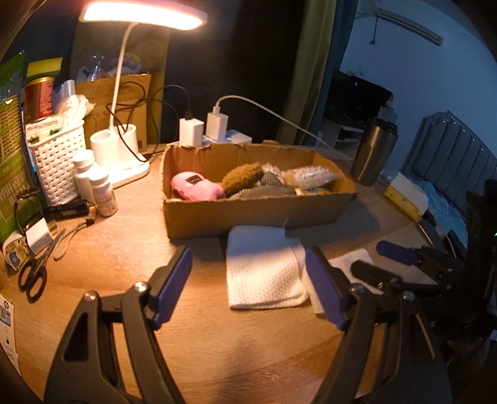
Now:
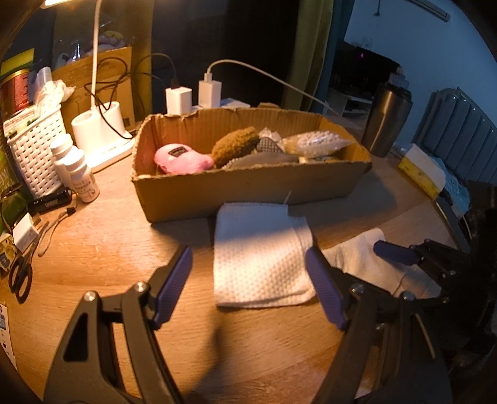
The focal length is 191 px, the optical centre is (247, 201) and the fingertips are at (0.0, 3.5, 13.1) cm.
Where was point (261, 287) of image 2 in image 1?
[266, 292]
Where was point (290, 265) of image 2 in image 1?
[288, 275]
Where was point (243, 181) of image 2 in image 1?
[251, 208]
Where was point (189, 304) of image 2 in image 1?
[206, 306]
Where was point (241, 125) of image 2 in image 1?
[247, 158]
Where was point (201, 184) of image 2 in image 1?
[218, 209]
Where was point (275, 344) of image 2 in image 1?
[278, 339]
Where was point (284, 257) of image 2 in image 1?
[283, 268]
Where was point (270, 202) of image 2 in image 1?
[271, 225]
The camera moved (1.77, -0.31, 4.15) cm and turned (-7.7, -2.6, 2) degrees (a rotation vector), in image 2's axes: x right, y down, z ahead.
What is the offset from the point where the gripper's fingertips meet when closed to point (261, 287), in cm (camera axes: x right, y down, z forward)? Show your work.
Same point in image 1: (266, 292)
Lens distortion: too large to triangulate
Estimated depth: about 14.1 cm
Right of the camera: about 1.1 cm
Down from the camera: about 6.9 cm
From the fingertips = (right, down, depth) - fingertips = (1.1, 6.9, 14.1) - (0.0, 3.5, 13.1) = (1.1, 3.4, 1.0) cm
Between the fingers? no
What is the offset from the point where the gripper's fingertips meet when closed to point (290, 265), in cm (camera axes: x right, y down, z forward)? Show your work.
Same point in image 1: (288, 275)
Lens distortion: too large to triangulate
Estimated depth: about 15.7 cm
Right of the camera: about 3.8 cm
Down from the camera: about 5.6 cm
From the fingertips = (right, down, depth) - fingertips = (3.8, 5.6, 15.7) - (0.0, 3.5, 13.1) = (3.8, 2.1, 2.6) cm
Between the fingers? no
